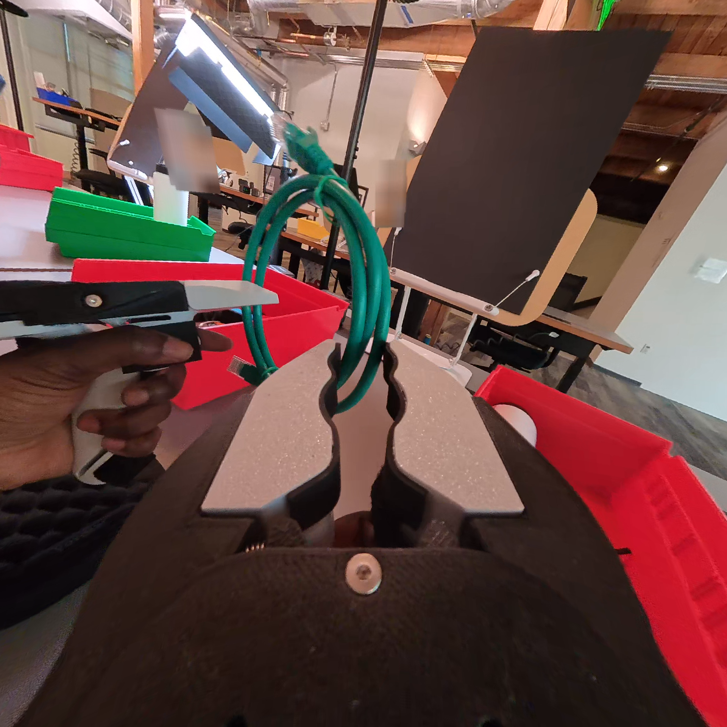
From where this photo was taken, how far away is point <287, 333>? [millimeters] 403 mm.
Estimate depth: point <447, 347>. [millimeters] 3117 mm.
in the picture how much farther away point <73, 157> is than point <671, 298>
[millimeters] 791 mm.
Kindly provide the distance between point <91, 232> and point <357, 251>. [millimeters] 765 mm.
